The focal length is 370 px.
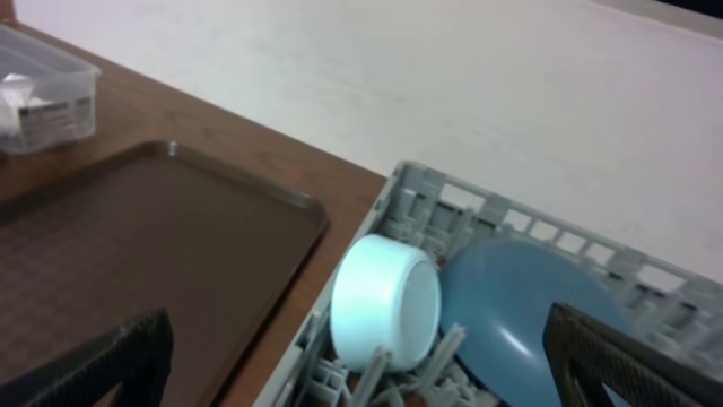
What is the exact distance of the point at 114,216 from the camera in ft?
1.37

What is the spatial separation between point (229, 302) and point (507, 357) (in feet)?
0.85

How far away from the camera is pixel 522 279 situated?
34.5 centimetres

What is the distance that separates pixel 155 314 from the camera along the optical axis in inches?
3.40

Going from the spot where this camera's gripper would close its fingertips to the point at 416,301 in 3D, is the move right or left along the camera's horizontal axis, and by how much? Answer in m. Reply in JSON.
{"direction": "right", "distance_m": 0.048}

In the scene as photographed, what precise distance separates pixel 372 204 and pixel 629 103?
396 millimetres

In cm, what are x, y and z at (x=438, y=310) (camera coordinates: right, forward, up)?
(7.4, 33.4, -9.9)

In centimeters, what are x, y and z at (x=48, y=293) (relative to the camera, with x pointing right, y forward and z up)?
(-27.5, 32.2, -8.1)

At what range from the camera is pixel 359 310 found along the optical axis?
0.904 feet

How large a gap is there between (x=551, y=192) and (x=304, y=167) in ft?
1.36

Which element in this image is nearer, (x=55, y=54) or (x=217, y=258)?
(x=217, y=258)

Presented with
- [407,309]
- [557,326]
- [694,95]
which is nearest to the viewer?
[557,326]

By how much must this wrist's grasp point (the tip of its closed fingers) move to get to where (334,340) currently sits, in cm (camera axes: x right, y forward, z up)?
(-1.7, 18.4, -7.1)

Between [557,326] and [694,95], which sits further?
[694,95]

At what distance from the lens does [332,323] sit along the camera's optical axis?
0.913ft

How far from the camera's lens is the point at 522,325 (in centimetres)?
30.3

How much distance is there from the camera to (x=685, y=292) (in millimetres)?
483

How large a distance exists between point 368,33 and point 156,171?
383 millimetres

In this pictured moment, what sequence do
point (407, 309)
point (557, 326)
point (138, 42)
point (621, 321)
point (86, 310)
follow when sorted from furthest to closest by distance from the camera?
point (138, 42) → point (621, 321) → point (86, 310) → point (407, 309) → point (557, 326)

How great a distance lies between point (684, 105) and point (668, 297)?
26.0cm

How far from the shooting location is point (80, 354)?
2.57 inches

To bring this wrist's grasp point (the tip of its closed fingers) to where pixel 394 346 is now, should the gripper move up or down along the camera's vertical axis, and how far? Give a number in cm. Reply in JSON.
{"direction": "down", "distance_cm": 7.3}

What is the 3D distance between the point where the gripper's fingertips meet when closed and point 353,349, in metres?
0.20

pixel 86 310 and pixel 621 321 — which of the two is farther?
pixel 621 321

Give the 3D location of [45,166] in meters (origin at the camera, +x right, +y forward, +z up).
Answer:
(-0.394, 0.458, 0.044)

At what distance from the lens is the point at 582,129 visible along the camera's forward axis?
546mm

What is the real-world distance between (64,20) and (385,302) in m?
0.94
